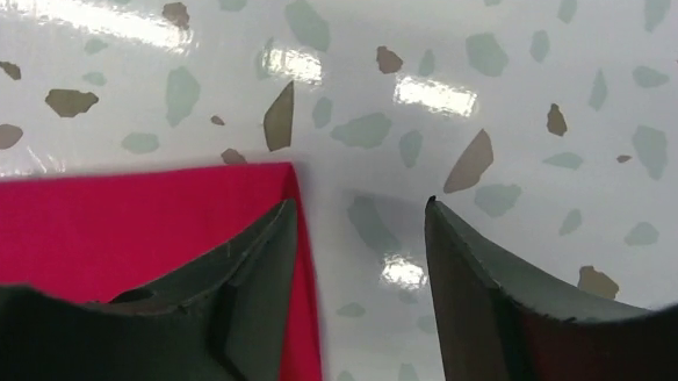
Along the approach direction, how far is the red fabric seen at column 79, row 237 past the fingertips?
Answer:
0.6 cm in the pointing direction.
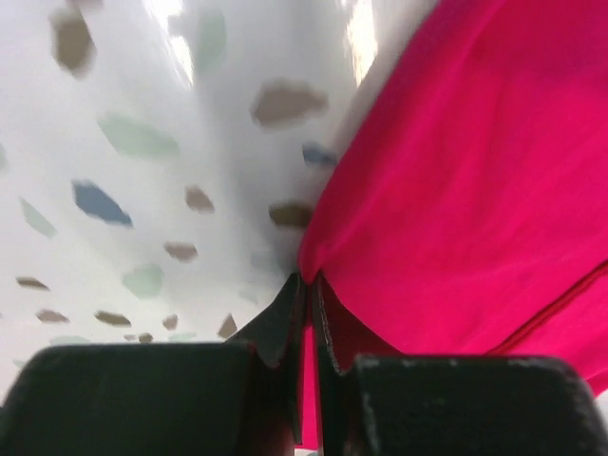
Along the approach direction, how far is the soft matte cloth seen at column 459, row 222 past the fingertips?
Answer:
0.9 cm in the pointing direction.
